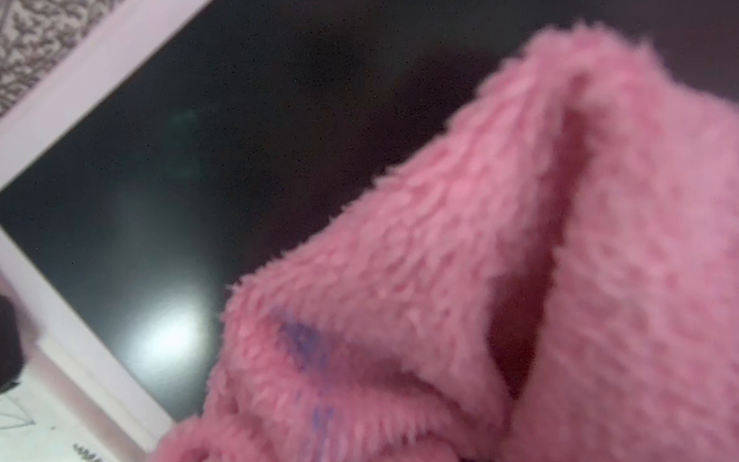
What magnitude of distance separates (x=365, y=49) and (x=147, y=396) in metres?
0.09

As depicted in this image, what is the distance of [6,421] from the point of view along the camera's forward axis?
96 millimetres

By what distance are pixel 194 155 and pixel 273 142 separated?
0.052 ft

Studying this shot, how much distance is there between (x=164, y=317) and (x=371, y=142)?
0.186 ft

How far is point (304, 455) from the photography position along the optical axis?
0.06m

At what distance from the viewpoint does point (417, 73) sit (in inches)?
3.21

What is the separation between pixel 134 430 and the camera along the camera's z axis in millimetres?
99

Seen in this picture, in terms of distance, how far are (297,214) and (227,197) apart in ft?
0.05

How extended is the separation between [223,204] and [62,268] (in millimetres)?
39

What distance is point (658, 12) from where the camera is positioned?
82mm

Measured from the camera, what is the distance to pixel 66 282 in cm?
8.6

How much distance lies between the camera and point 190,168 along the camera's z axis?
0.08 metres

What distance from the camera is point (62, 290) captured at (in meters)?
0.09

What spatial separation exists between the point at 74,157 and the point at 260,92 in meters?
0.04

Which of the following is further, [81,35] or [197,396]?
[197,396]

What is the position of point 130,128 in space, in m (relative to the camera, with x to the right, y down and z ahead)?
(-0.047, -0.019, 0.080)

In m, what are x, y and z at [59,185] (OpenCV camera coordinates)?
(-0.064, -0.009, 0.081)

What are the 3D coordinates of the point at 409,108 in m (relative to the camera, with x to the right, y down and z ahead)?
(0.007, -0.021, 0.083)

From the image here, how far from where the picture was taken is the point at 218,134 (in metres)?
0.08
